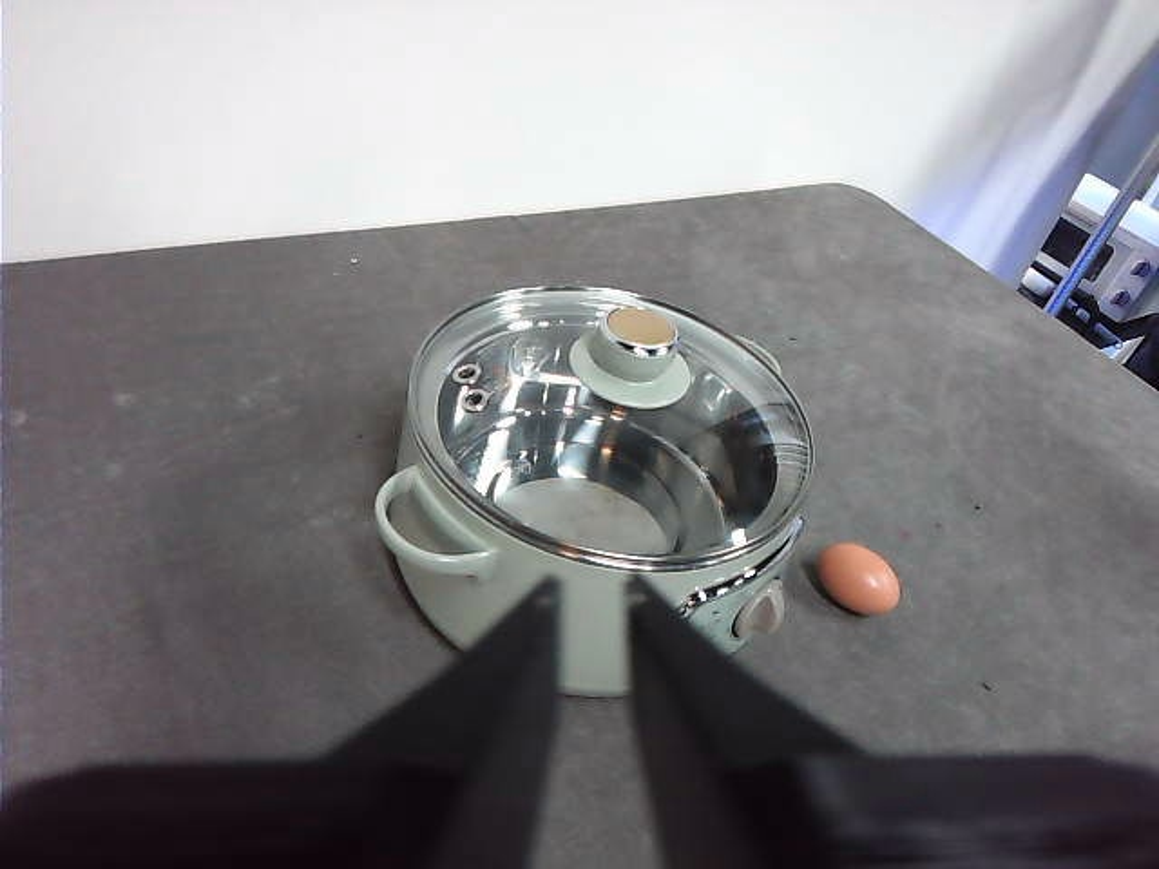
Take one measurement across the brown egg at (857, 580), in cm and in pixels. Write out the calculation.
Actual size ≈ 4.3 cm
Edges: (844, 607), (872, 552)
Size in pixels = √((872 − 844)² + (607 − 552)²) = 62 px
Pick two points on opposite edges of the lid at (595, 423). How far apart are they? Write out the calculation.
Actual size ≈ 23.1 cm
Edges: (414, 363), (803, 493)
Size in pixels = √((803 − 414)² + (493 − 363)²) = 410 px
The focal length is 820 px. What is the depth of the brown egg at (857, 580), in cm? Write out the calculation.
Depth = focal length × actual size / size in pixels = 820 × 4.3 / 62 = 56.9 cm
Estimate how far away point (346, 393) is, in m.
0.640
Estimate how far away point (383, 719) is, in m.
0.087
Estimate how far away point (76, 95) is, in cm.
61.3
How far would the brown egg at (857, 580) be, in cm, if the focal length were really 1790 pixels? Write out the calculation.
Depth = focal length × actual size / size in pixels = 1790 × 4.3 / 62 = 124.1 cm
